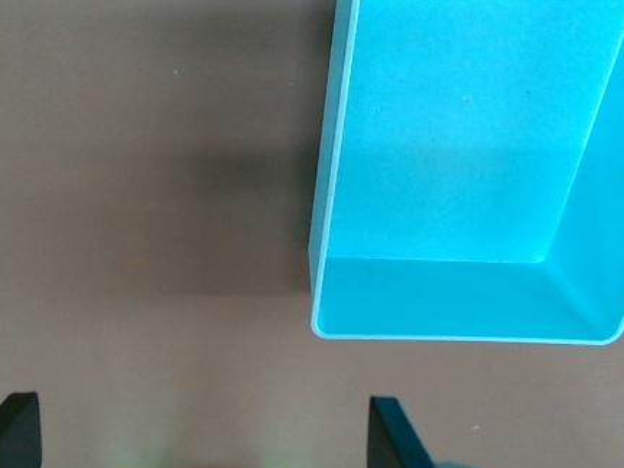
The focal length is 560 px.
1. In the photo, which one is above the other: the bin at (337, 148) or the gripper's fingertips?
the bin at (337, 148)
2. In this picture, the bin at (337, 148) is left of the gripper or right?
right
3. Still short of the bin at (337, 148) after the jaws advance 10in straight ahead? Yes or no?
no
